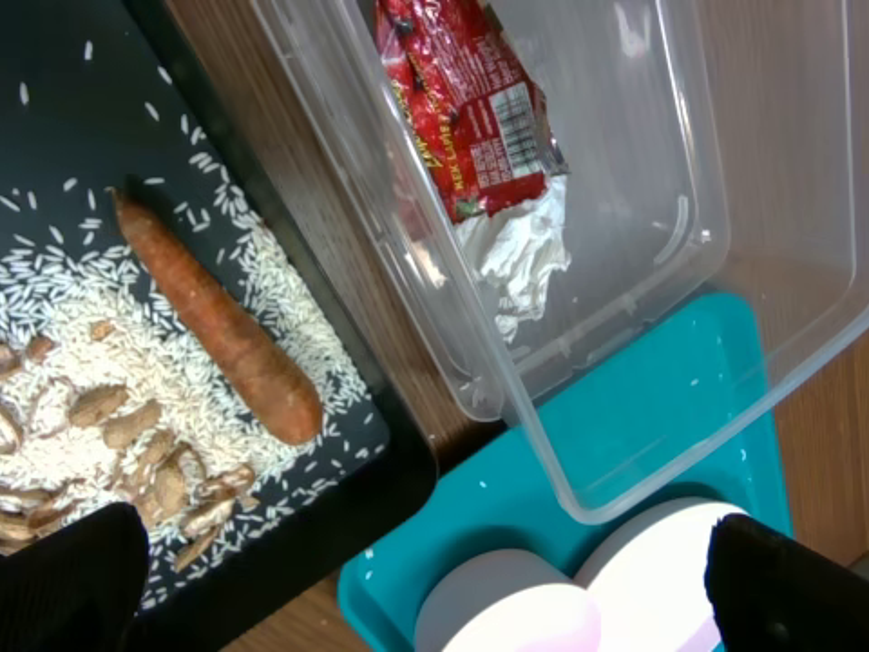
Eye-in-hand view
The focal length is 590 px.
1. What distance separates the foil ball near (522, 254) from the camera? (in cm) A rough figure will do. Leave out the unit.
25
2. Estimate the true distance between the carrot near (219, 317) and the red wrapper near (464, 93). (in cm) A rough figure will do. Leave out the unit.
13
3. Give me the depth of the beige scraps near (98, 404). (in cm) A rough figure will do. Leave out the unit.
24
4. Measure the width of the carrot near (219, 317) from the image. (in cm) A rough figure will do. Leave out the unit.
2
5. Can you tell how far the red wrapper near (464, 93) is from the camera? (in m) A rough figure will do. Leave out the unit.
0.22
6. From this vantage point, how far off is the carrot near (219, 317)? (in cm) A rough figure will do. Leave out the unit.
24
